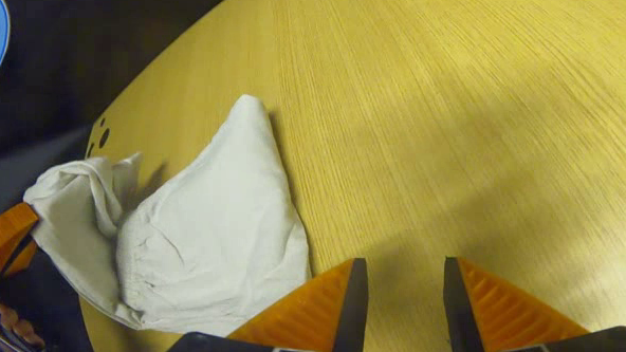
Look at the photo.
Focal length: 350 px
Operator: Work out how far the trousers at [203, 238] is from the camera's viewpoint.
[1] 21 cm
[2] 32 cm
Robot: [2] 32 cm
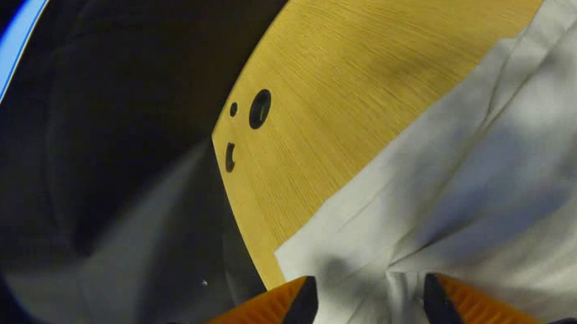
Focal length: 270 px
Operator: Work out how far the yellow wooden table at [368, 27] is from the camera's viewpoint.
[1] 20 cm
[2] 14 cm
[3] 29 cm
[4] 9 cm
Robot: [1] 20 cm
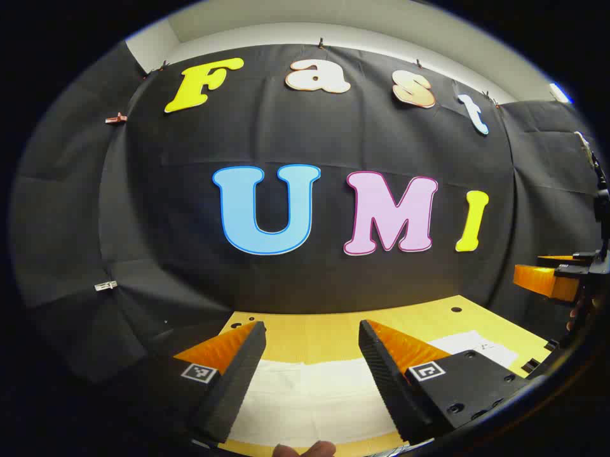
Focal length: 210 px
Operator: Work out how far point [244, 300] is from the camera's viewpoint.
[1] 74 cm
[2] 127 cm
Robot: [1] 74 cm
